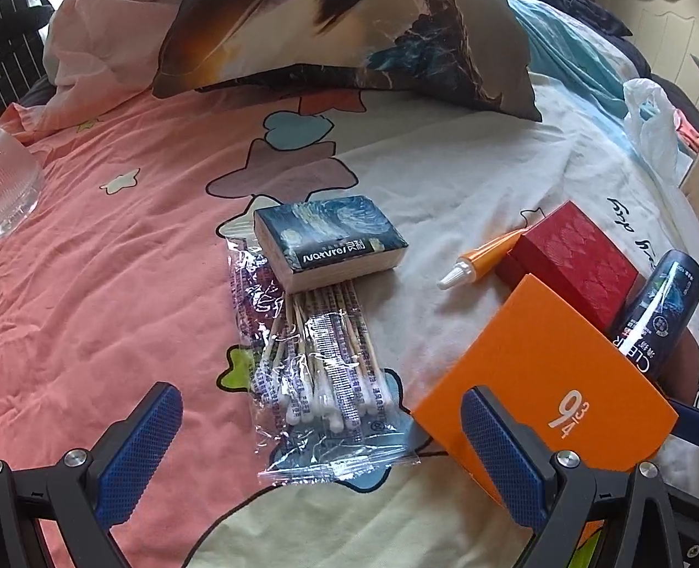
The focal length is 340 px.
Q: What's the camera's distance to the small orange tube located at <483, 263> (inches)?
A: around 6.6 in
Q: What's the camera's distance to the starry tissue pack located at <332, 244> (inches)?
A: around 5.8 in
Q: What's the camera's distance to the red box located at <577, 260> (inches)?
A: around 5.8 in
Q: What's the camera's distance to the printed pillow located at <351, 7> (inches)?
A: around 8.0 in
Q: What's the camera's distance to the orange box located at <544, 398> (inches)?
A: around 4.3 in
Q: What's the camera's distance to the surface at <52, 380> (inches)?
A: around 4.9 in
